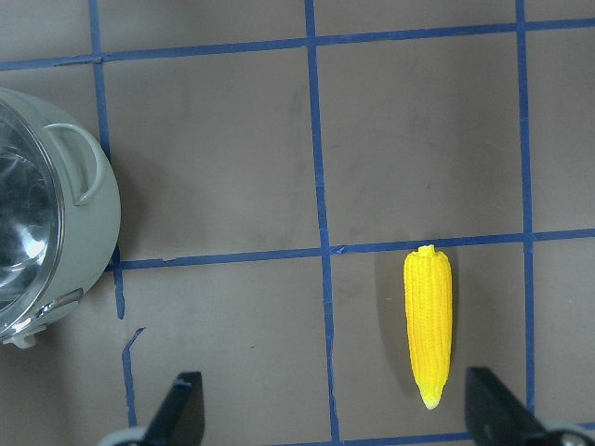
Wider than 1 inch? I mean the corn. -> yes
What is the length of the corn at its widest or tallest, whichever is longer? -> 7.4 inches
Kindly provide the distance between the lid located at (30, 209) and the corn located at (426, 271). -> 16.8 inches
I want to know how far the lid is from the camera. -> 18.0 inches
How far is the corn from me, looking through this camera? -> 18.2 inches
